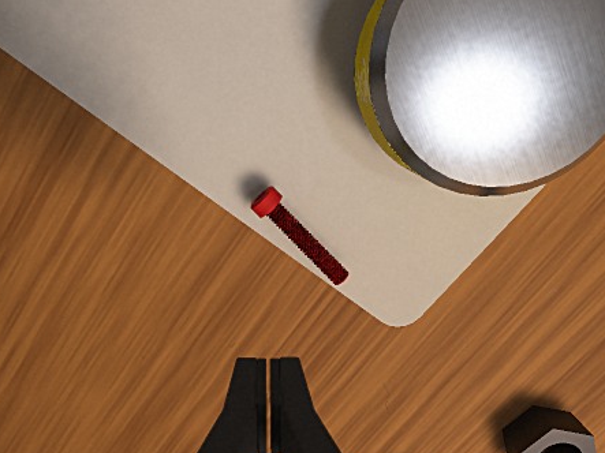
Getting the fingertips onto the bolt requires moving 0 inches right, 0 inches up and 3 inches forward.
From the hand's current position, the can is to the right.
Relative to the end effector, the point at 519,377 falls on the right.
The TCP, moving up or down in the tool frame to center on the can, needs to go 3 inches up.
